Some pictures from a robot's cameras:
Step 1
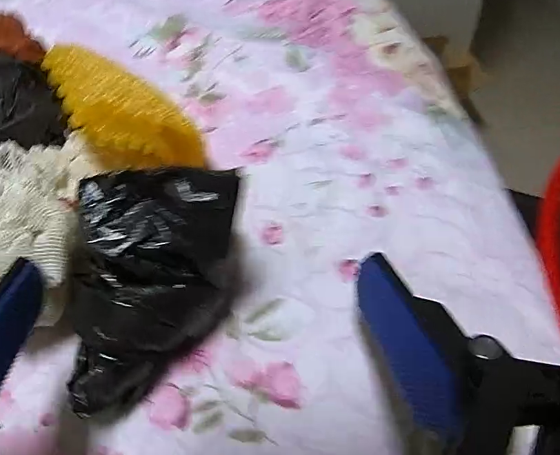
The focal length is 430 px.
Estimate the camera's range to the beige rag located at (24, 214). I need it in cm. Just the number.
10.6

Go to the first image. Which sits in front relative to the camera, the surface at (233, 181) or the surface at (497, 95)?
surface at (233, 181)

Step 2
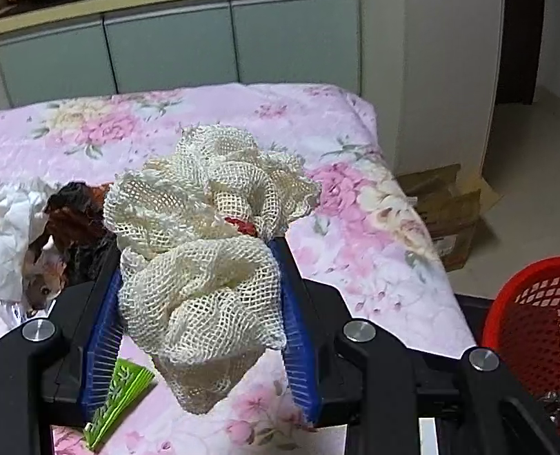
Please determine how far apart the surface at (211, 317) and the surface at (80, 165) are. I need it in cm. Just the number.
40.6

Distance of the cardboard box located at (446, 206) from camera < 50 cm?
no

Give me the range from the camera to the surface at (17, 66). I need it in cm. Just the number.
100.7

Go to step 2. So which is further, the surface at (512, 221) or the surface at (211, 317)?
surface at (512, 221)

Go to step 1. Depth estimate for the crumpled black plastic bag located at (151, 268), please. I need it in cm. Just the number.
11.2

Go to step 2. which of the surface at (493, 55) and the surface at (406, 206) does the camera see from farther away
surface at (493, 55)

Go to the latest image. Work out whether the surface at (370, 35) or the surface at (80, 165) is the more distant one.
surface at (370, 35)

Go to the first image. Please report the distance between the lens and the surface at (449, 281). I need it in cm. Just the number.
14.7

